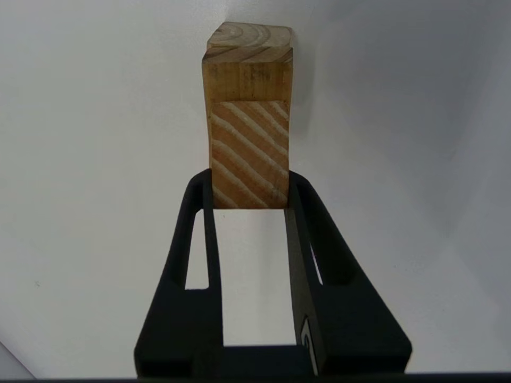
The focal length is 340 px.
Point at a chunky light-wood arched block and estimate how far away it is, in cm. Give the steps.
Pixel: (248, 132)
Edges: (207, 115), (289, 116)
Apparent size = sqrt((289 - 207)^2 + (116 - 115)^2) = 82 px
Real size: about 2.4 cm
Distance = focal length * real size / apparent size = 340 * 2.4 / 82 = 10.0 cm
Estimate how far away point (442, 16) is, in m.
0.120
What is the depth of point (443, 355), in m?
0.252
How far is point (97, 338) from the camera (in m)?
0.400
